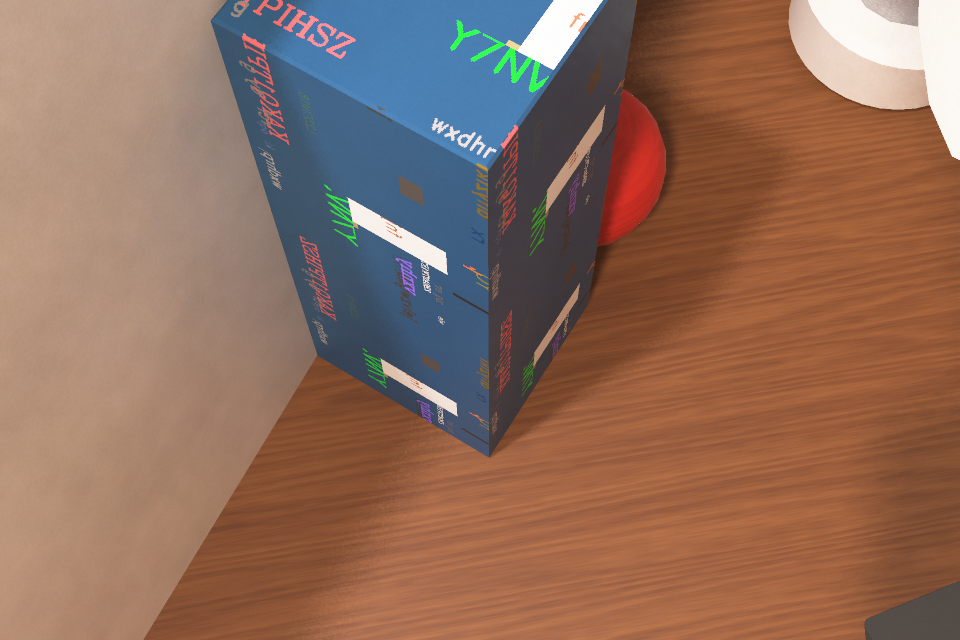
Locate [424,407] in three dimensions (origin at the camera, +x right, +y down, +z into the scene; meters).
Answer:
(-0.019, 0.029, 0.463)

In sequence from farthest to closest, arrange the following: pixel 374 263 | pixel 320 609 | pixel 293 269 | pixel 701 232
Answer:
1. pixel 701 232
2. pixel 320 609
3. pixel 293 269
4. pixel 374 263

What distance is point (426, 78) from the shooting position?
0.963 ft

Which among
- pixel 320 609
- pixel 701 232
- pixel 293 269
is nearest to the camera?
pixel 293 269

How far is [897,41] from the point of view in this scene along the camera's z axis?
494 mm

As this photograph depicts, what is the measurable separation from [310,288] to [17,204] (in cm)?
16.6

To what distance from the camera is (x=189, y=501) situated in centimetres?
43.0

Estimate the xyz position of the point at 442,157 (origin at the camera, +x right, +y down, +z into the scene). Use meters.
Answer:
(-0.008, -0.034, 0.292)

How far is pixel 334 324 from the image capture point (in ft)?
1.448

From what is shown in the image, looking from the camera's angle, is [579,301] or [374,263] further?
[579,301]

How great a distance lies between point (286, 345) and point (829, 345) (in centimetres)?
19.0

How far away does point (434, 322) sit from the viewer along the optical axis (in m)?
0.385

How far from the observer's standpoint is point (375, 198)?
0.333 meters

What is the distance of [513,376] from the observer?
43.3 centimetres

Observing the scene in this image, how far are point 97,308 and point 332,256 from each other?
0.088 metres

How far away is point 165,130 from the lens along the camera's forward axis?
305 millimetres

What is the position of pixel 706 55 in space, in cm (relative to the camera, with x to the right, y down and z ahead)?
(8.8, -10.2, 53.4)

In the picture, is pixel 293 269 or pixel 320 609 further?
pixel 320 609

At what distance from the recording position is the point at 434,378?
16.90 inches

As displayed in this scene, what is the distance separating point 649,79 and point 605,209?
9.1 cm

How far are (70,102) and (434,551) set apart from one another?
9.33 inches

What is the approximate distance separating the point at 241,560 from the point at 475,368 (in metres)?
0.118
